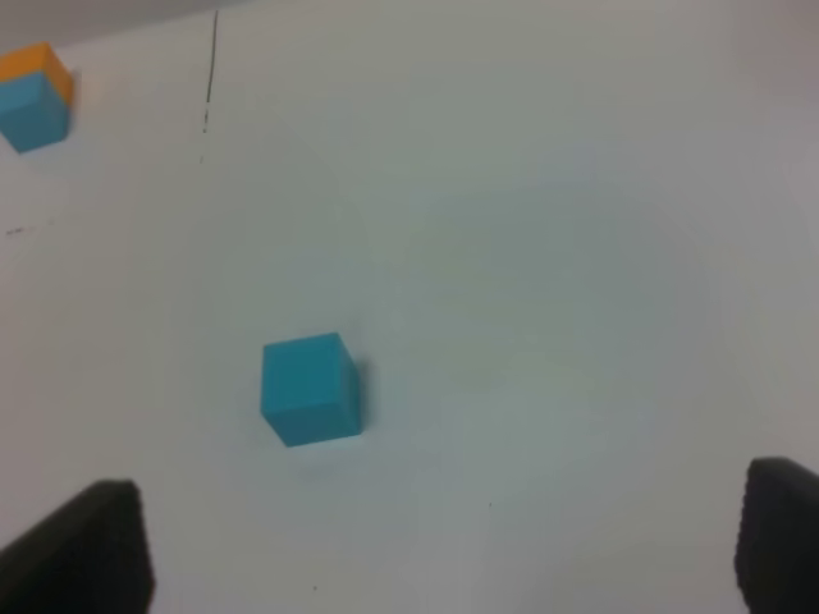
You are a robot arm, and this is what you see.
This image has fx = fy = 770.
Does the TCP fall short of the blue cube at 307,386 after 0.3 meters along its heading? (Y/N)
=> N
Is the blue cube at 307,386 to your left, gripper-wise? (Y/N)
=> Y
